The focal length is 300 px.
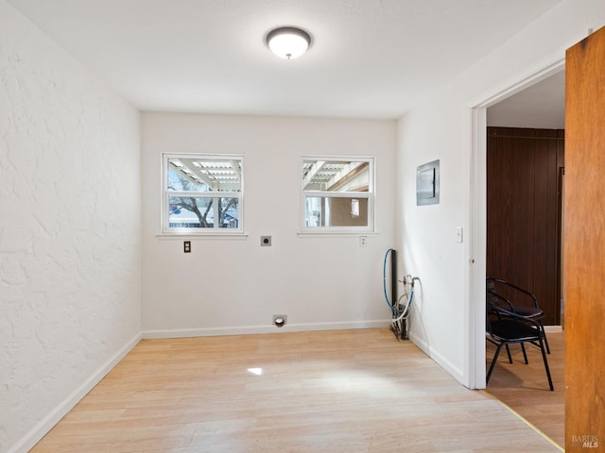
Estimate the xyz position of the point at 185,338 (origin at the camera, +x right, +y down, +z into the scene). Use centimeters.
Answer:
(-128, 123, 324)

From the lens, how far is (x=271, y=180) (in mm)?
3371

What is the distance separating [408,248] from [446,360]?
116 centimetres

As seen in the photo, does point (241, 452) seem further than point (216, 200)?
No

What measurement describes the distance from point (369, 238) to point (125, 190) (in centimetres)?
263

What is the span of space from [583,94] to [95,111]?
122 inches

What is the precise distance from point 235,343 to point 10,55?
2758 millimetres

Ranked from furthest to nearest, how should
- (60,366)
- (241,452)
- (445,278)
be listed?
(445,278) → (60,366) → (241,452)

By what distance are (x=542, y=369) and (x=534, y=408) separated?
2.47 feet

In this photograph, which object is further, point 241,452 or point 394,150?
point 394,150

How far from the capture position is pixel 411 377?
2430 millimetres

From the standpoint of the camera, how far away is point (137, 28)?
1.78 meters

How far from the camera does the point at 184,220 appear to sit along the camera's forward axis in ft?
10.9

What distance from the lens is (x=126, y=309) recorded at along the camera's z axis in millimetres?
2869

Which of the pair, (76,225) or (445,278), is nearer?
(76,225)

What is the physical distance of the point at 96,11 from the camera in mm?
1634

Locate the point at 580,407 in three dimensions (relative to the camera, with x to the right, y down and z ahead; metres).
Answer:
(1.28, 0.83, 1.36)

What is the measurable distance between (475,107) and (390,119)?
1357 millimetres

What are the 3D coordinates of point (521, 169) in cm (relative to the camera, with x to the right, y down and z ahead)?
(256, -67, 346)

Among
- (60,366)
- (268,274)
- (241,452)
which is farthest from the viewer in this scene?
(268,274)

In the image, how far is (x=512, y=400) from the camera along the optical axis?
212cm

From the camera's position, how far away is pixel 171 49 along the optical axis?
6.57 feet

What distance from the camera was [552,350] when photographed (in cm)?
297
